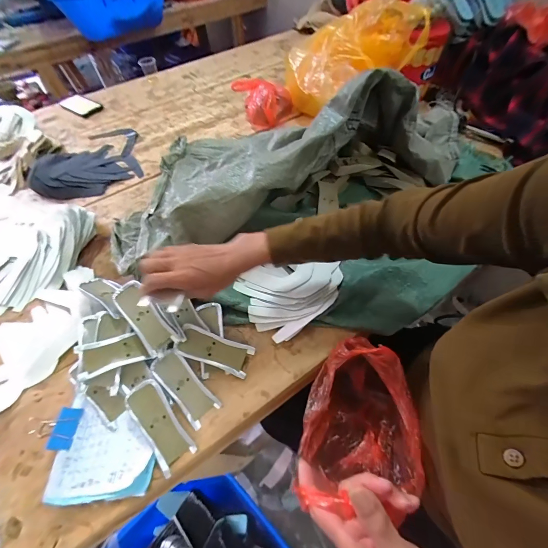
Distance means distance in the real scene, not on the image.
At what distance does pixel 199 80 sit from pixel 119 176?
55.1 centimetres

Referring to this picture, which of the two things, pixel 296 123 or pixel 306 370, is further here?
pixel 296 123

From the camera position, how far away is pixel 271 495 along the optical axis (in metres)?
0.896

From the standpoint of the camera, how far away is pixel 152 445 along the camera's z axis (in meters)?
0.371

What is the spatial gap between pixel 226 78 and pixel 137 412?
3.679 ft

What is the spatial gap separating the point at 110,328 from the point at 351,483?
0.384 meters

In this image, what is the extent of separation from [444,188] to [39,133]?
1.019 meters

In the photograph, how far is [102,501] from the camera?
0.348m

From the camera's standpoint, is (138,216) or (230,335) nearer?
(230,335)

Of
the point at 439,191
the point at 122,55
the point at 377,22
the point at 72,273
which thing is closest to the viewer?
the point at 439,191

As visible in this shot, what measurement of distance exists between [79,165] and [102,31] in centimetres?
100.0

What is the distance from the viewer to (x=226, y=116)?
86.3 centimetres

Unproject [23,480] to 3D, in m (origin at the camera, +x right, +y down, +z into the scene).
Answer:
(-0.331, 0.273, 0.367)

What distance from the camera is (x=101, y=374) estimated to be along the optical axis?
39.7cm

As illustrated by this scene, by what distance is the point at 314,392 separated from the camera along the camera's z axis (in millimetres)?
405

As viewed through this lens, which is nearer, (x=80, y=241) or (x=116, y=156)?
(x=80, y=241)

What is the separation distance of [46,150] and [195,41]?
6.696 ft

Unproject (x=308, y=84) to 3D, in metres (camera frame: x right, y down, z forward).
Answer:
(0.089, -0.484, 0.709)

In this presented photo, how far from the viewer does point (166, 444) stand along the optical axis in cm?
37.5

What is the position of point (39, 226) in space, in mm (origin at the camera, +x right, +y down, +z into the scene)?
(-499, -101, 593)

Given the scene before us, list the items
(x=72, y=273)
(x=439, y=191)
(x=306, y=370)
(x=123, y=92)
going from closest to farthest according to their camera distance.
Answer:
1. (x=439, y=191)
2. (x=306, y=370)
3. (x=72, y=273)
4. (x=123, y=92)

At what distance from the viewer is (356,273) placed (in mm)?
497

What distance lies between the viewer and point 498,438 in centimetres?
20.1
